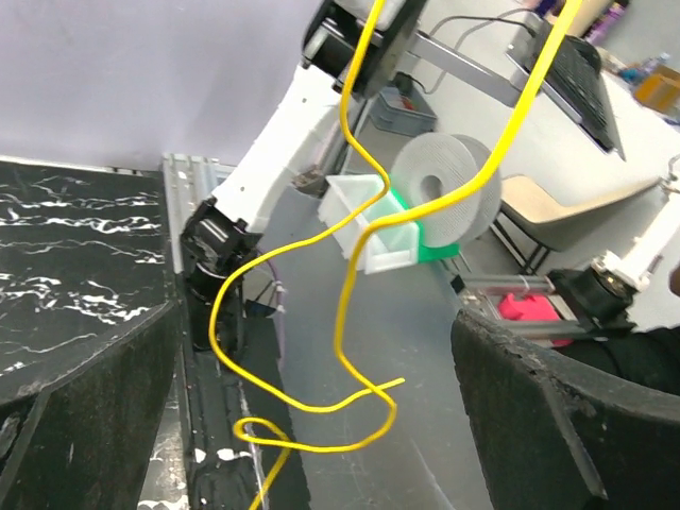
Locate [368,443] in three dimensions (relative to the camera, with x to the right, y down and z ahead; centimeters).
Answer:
(3.5, 23.6, 57.5)

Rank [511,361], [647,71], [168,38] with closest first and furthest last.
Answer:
[511,361] < [168,38] < [647,71]

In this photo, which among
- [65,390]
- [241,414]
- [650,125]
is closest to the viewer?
[65,390]

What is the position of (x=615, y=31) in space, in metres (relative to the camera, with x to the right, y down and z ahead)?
(1.355, -1.101, 2.310)

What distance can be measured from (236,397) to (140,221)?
12.00 inches

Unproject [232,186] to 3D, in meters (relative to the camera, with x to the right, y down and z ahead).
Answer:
(-0.124, -0.078, 0.521)

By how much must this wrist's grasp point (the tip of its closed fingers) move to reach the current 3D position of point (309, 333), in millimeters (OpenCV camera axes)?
(-35, 93, 508)

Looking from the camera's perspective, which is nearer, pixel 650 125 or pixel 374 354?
pixel 374 354

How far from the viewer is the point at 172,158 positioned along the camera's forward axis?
781 millimetres

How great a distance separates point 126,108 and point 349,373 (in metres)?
0.52

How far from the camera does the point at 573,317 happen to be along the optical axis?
0.94 metres

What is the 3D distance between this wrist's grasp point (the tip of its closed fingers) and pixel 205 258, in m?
0.41

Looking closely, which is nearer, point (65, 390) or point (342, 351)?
point (65, 390)

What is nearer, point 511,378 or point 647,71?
point 511,378

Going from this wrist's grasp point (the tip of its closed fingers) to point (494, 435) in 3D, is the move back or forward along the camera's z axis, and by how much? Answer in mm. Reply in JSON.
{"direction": "back", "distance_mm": 37}

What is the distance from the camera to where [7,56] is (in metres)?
0.58

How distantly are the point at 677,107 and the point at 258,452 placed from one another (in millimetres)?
2417

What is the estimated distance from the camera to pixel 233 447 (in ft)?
1.65

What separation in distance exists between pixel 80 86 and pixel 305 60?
0.37 m

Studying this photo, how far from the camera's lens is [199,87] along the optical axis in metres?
0.71

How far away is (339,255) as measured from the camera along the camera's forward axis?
0.80 metres

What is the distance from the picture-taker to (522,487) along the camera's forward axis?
0.10 m

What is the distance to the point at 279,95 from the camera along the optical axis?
0.76 metres

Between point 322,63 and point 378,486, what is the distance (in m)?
0.48

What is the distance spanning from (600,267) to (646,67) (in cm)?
162.3

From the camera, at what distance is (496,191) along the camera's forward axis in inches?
30.12

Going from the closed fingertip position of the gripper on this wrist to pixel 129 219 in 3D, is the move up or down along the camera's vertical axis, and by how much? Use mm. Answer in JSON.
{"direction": "up", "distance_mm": 72}
